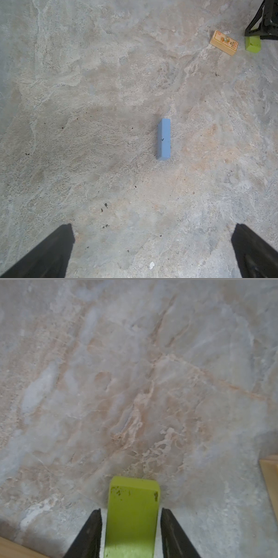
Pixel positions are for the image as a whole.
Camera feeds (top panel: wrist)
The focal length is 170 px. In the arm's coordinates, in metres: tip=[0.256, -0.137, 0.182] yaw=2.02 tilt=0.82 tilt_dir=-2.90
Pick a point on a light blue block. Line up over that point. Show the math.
Light blue block: at (163, 139)
Going straight down, the gripper lands at: (125, 211)
Error right in the image ≈ 0.051 m
Error up in the image ≈ 0.100 m
Image right, in the arm's axes = (cos(yaw), sin(yaw)) = (cos(2.02), sin(2.02)) = (-0.434, 0.901)
Image up, in the arm's axes = (-sin(yaw), cos(yaw)) = (-0.901, -0.434)
Move = error right × image right + error up × image up = 0.051 × (-0.434, 0.901) + 0.100 × (-0.901, -0.434) = (-0.112, 0.003) m
Goal = tip + move = (0.256, -0.137) + (-0.112, 0.003) = (0.144, -0.134) m
Distance to move = √((-0.112)² + 0.003²) = 0.112 m
Lined up before the move (within 0.02 m)? 0.112 ≥ 0.02, so no
